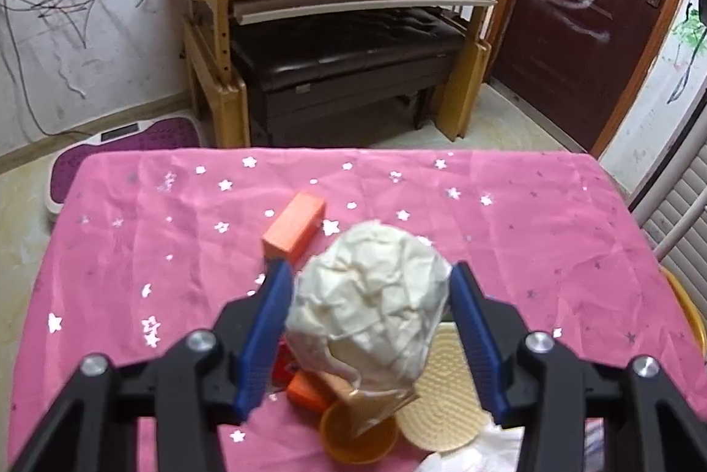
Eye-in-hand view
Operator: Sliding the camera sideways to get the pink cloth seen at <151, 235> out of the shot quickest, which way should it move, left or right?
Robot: Right
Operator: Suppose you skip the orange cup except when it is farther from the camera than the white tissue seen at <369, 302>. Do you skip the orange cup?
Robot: No
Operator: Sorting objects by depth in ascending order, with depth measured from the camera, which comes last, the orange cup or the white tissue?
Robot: The orange cup
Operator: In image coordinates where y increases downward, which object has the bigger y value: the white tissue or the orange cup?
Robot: The orange cup
